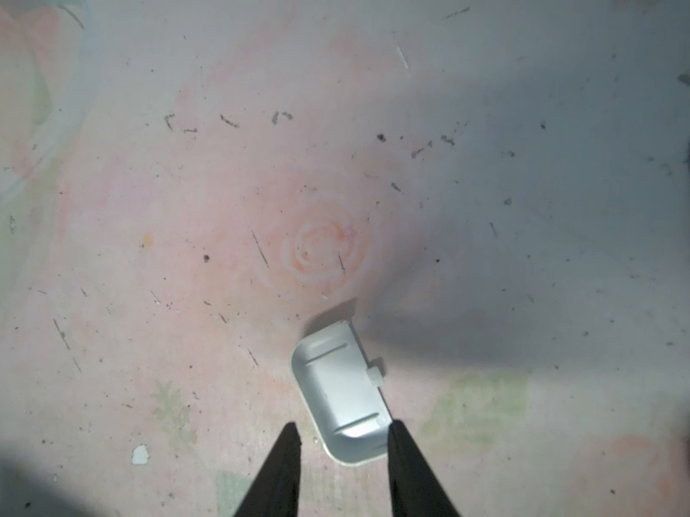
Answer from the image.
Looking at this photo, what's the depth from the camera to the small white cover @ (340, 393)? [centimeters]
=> 12.9 centimeters
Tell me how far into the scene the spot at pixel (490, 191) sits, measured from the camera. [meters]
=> 0.119 meters
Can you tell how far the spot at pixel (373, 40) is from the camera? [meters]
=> 0.125 meters
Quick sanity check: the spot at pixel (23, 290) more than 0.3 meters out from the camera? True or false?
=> False
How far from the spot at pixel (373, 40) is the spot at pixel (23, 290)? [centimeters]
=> 21.7 centimeters
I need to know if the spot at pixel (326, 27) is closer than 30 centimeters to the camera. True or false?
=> True
